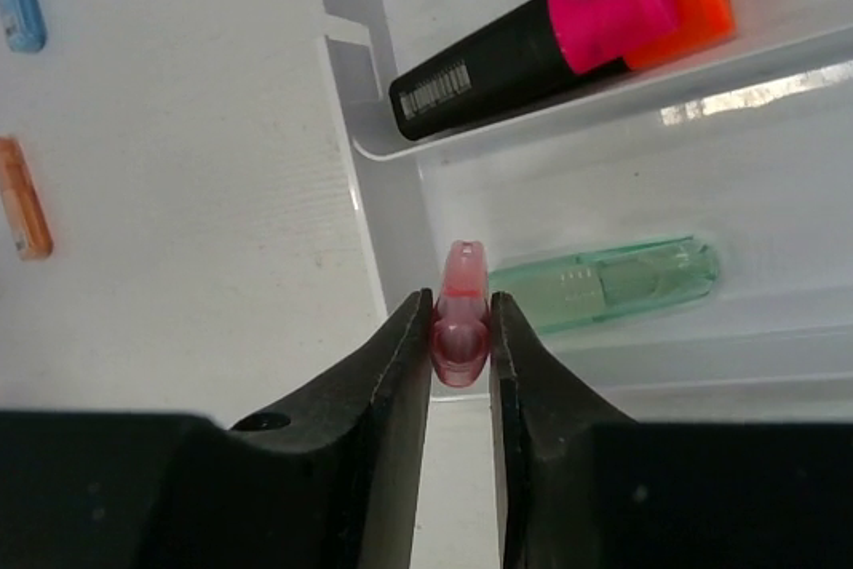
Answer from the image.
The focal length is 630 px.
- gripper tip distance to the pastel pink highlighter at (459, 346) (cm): 2.2
